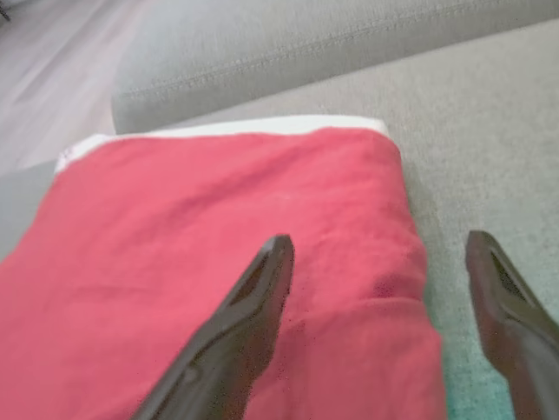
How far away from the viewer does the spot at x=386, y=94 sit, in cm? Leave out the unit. 22
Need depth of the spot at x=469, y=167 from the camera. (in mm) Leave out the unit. 164
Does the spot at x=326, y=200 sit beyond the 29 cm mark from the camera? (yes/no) no
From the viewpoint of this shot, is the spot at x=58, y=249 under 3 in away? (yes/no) no
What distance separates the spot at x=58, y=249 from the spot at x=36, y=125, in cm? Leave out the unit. 145
